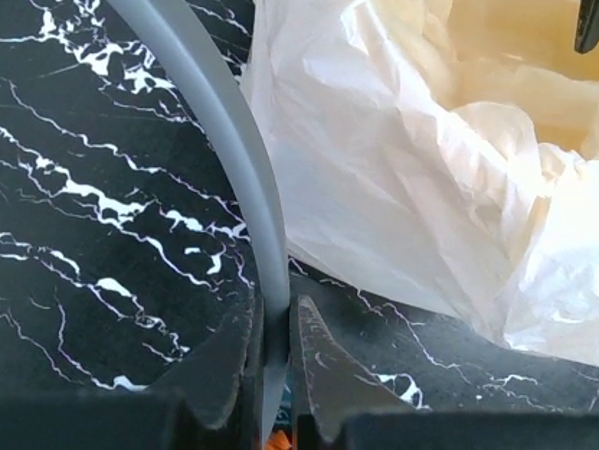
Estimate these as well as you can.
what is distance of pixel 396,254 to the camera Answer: It's about 0.296m away.
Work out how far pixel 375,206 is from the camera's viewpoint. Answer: 0.267m or so.
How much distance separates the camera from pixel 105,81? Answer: 0.433m.
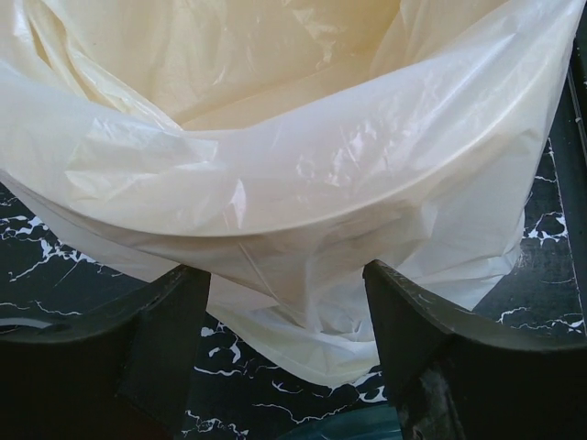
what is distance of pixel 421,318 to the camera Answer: It's about 0.087m away.
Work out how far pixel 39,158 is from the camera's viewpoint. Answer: 0.111m or so.
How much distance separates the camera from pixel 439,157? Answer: 0.109m.
